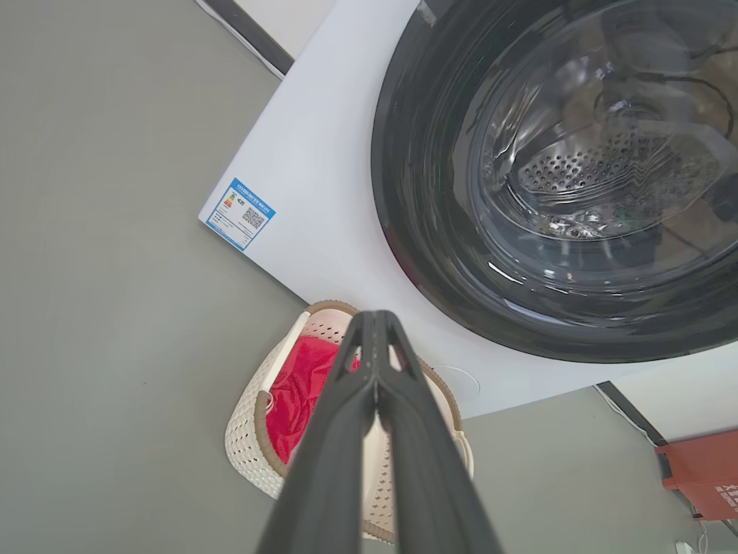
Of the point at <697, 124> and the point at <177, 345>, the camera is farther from the point at <177, 345>.
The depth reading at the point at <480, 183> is 17.9 inches.
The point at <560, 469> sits 38.5 inches from the camera.
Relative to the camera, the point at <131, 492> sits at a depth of 15.3 inches.
